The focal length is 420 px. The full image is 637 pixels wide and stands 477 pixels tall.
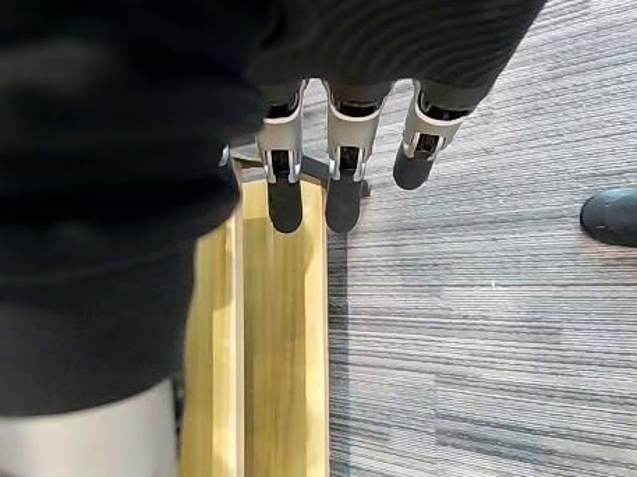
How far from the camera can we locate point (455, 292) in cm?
58.8

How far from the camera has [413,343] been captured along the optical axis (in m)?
0.618

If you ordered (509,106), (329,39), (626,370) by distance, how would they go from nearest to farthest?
(329,39), (626,370), (509,106)

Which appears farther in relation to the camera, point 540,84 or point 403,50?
point 540,84

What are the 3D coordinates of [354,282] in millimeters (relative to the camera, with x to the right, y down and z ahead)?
(58, 70, 674)

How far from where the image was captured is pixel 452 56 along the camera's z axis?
0.073 metres

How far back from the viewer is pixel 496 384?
1.818 ft

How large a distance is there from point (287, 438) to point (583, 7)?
683 mm

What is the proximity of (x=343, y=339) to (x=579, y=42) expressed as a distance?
0.516 metres

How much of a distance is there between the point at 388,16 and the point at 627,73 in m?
0.578

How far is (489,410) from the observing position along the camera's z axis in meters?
0.557

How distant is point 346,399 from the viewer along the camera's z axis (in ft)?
2.211

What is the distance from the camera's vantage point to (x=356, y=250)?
67.5 centimetres

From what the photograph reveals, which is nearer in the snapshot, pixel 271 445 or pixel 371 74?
pixel 371 74

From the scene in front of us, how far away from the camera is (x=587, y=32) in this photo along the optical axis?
51.6 cm

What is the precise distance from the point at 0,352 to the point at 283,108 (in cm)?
8.7

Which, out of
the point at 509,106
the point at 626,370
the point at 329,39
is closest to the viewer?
the point at 329,39

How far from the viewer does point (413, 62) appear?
0.241 feet

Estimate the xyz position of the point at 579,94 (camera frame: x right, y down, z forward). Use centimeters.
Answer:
(31.7, -17.6, 51.7)

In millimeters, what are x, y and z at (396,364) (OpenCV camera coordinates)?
(117, 190, 630)

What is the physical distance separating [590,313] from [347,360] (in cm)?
34.4

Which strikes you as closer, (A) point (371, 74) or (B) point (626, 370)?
(A) point (371, 74)
